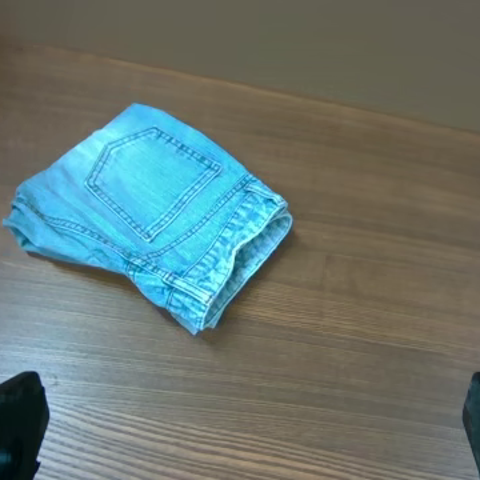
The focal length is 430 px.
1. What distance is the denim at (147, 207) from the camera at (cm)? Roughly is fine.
50 cm
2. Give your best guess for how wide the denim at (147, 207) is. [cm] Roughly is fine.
26 cm
